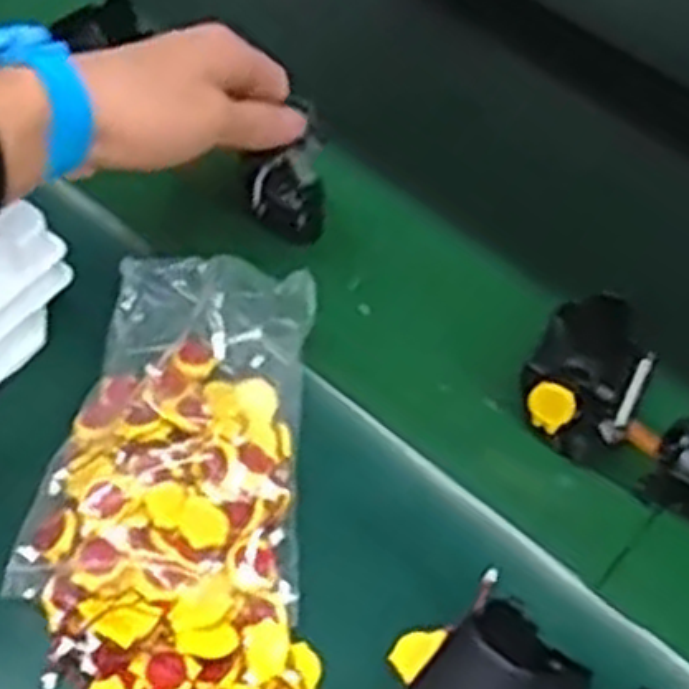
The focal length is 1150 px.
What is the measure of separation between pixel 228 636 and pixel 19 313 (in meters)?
0.17

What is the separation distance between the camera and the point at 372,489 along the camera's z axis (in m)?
0.49

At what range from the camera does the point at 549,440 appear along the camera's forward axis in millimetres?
528

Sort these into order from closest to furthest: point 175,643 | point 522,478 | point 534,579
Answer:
point 175,643 → point 534,579 → point 522,478

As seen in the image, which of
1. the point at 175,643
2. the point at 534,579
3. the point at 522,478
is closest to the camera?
the point at 175,643

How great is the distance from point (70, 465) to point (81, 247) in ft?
0.34

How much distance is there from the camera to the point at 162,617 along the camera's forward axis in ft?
1.42

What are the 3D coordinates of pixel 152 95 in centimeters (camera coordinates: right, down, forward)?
(-7.8, -10.2, 46.9)

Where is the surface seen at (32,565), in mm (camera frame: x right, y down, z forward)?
(-121, 86, 442)

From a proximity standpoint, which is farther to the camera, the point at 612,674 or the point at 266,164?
the point at 266,164

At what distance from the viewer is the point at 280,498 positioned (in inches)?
18.47

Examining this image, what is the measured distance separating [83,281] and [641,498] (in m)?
0.27

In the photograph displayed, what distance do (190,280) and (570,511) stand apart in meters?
0.20

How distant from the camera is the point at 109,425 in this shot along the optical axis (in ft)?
1.60

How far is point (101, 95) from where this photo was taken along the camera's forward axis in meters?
0.46

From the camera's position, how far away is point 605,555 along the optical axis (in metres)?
0.52

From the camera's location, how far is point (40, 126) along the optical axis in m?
0.44

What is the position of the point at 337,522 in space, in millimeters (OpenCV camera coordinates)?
(-3, 74, 479)

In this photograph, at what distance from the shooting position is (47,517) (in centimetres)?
44.9

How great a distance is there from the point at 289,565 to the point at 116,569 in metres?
0.07

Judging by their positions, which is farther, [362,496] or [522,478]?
[522,478]

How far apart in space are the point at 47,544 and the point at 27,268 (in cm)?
12.1

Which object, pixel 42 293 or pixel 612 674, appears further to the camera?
pixel 42 293
